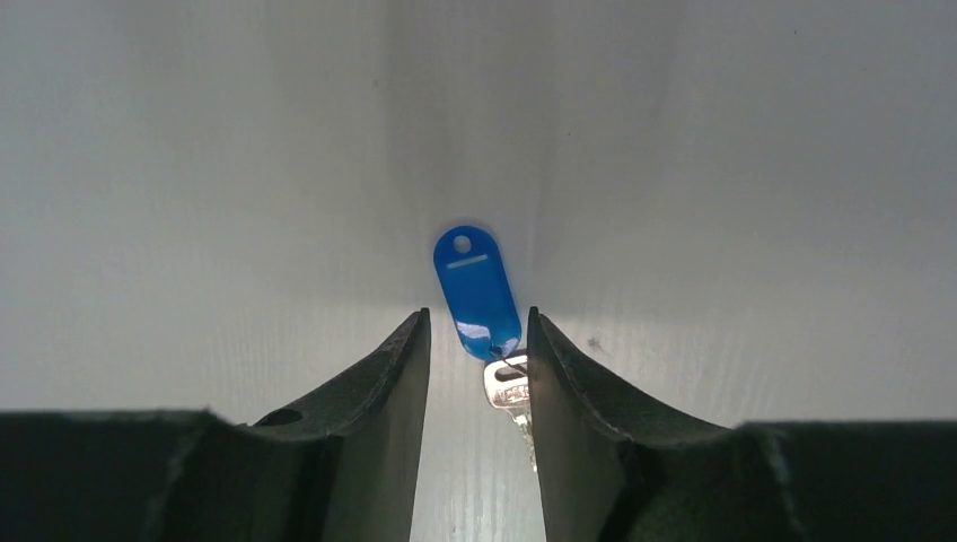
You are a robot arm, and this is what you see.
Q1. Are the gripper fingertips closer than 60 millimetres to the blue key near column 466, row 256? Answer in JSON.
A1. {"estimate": true}

